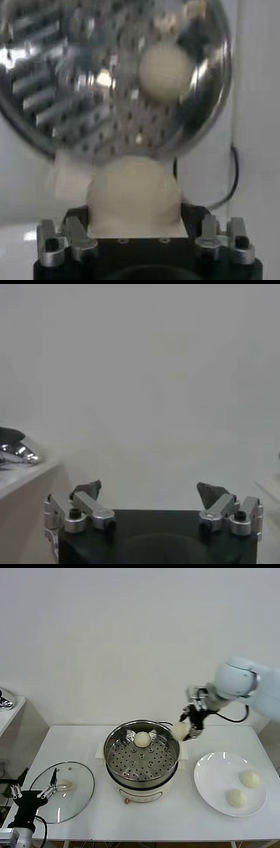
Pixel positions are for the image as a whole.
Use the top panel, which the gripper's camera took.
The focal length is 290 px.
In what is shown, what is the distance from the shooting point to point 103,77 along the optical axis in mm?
385

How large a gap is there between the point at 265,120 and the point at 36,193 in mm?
504

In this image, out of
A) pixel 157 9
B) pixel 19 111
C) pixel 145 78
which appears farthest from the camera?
pixel 157 9

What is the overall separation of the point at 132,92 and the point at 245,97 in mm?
343

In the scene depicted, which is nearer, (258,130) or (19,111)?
(19,111)

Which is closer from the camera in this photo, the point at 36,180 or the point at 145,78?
the point at 145,78

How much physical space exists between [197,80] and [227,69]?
0.140 feet

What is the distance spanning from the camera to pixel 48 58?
0.360 m

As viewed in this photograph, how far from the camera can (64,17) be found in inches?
14.81

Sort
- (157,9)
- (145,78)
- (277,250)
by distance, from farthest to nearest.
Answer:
(277,250), (157,9), (145,78)

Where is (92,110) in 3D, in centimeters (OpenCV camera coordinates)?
(-6.3, -3.8, 37.3)

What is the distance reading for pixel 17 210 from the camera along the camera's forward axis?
0.449 metres

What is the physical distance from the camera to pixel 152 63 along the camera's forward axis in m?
0.376

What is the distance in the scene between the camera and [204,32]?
40.2 centimetres

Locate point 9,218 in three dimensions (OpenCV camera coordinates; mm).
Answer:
(-208, 124, 443)

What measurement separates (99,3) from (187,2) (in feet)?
0.400

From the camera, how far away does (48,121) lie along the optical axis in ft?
1.146

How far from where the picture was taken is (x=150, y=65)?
37.6 cm

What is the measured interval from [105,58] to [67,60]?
5.1 cm

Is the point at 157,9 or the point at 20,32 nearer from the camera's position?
the point at 20,32

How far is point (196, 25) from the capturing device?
406 mm

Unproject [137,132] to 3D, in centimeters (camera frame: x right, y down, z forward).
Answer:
(-0.4, -1.0, 39.4)

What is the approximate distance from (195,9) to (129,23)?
0.306ft
